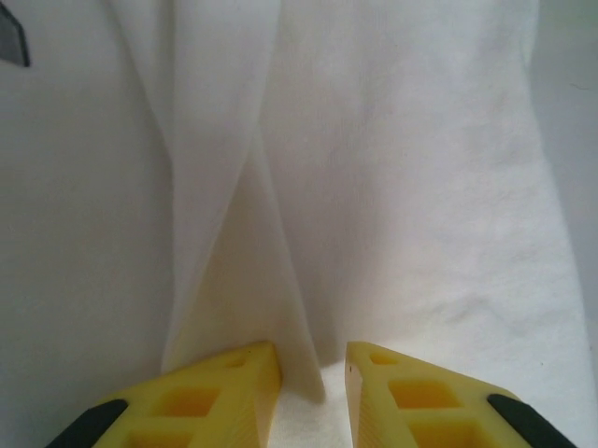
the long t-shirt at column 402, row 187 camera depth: 0.10m
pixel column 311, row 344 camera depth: 0.10m
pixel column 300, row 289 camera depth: 0.09m
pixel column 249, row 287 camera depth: 0.09m
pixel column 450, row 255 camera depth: 0.11m
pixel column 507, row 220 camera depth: 0.12m
